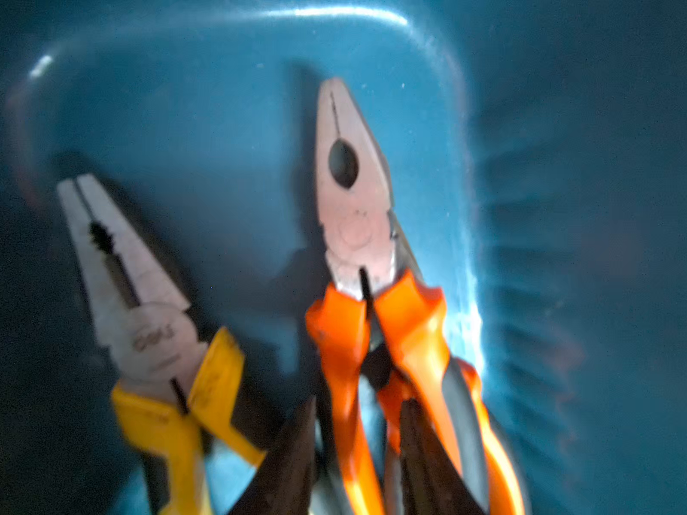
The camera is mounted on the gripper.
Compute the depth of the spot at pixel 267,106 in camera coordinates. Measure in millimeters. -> 92 mm
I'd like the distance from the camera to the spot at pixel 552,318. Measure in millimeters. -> 96 mm
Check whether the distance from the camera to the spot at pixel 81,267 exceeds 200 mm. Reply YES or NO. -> NO
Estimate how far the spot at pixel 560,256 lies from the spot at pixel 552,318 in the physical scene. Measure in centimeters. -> 2.1 cm
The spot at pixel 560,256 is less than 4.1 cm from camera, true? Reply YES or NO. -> NO
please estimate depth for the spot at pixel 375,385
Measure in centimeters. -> 11.3 cm
